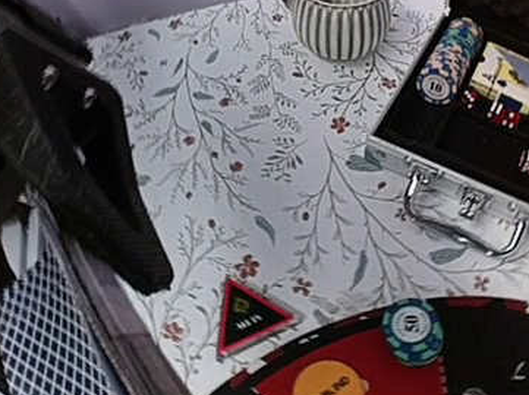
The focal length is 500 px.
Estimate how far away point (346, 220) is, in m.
0.404
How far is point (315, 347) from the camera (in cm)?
34.1
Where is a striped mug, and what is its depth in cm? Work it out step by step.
Location: (348, 37)
Edges: (292, 17), (390, 7)
Apparent size = √((390 − 292)² + (17 − 7)²) = 99 px
True size ≈ 9.8 cm
Depth = focal length × true size / apparent size = 500 × 9.8 / 99 = 49.5 cm
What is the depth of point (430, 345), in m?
0.321
